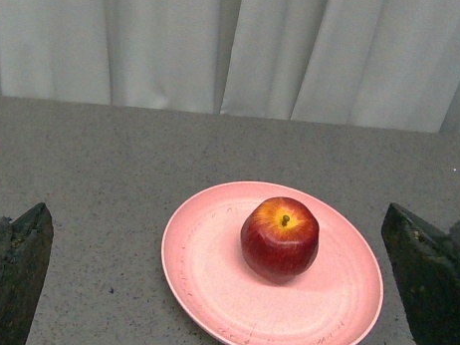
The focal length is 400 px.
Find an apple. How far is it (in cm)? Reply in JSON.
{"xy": [280, 231], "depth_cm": 38.4}
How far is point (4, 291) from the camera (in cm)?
7.6
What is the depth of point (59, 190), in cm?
53.1
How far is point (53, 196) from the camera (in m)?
0.52
